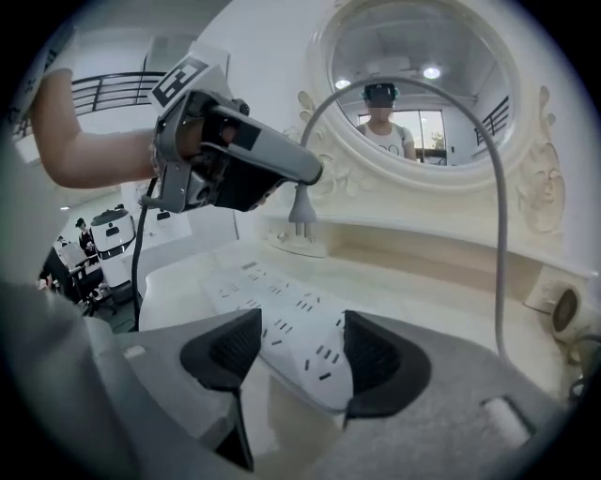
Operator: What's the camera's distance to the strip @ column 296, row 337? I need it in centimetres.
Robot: Around 12.0 cm.
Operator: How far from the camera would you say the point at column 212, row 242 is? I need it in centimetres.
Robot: Around 69.8 cm.
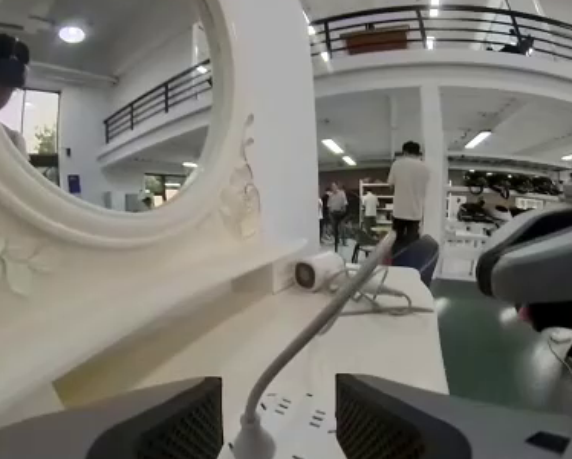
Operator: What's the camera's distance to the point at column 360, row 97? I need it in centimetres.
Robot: Around 307.7 cm.
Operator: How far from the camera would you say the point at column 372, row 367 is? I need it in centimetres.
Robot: Around 22.3 cm.
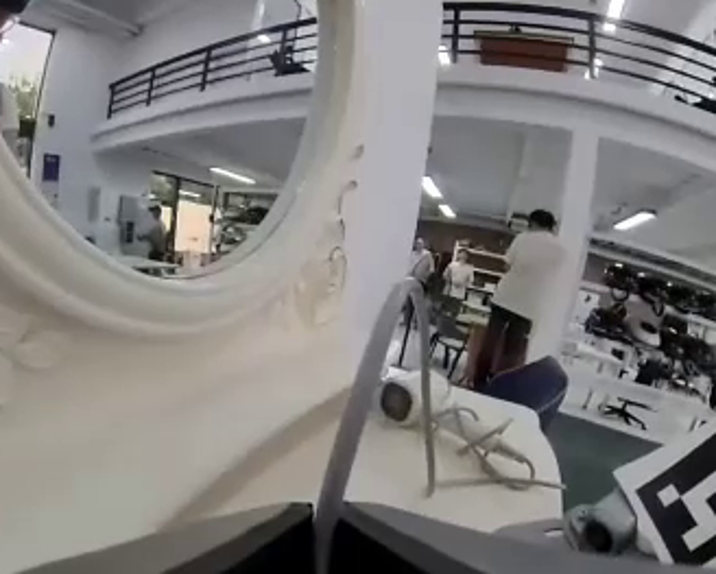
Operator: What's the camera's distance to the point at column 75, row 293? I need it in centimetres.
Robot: Around 17.1 cm.
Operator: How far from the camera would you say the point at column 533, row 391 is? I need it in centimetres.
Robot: Around 81.1 cm.
